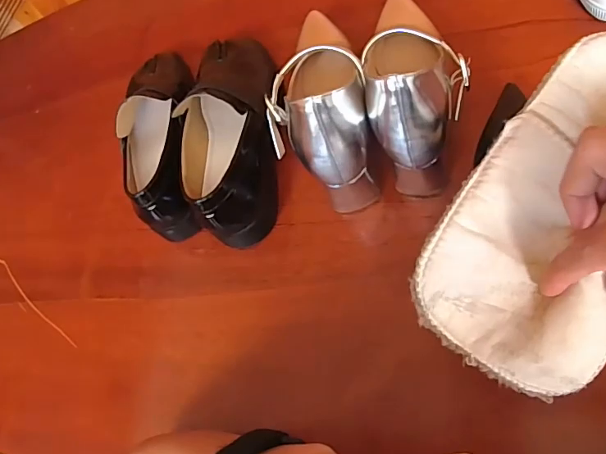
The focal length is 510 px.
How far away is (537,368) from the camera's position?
0.231m

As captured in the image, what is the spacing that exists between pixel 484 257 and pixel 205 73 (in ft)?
1.328

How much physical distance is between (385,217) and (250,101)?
167mm

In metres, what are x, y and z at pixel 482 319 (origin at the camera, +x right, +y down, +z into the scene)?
(0.094, 0.049, 0.251)

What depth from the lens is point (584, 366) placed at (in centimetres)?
22.4

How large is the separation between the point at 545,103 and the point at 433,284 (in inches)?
4.33

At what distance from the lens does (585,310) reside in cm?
20.9

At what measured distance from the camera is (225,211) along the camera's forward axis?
1.493 feet

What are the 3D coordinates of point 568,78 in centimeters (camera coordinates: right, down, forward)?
(13.6, -7.3, 22.4)

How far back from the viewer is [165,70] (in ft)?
1.870

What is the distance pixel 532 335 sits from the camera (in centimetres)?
22.9

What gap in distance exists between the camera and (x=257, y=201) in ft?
1.515

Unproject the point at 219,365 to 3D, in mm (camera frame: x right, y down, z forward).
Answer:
(-75, 128, 450)

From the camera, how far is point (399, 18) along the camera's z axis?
1.603 ft

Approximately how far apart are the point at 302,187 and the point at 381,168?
8.0cm

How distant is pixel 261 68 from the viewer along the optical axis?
20.61 inches
